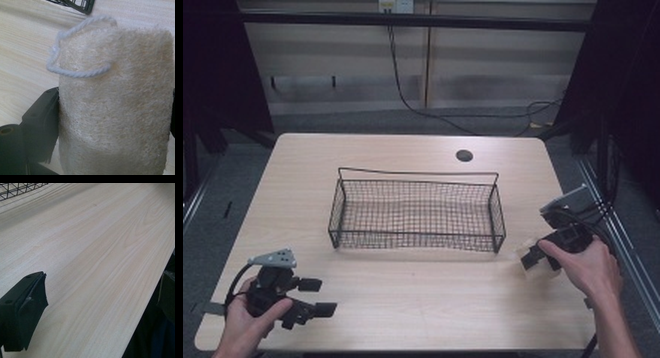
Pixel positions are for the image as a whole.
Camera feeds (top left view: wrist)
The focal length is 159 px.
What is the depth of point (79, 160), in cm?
7.7
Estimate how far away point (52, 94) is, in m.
0.087
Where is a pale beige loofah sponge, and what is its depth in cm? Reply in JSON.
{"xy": [116, 106], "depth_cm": 6.8}
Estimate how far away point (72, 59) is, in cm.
6.8
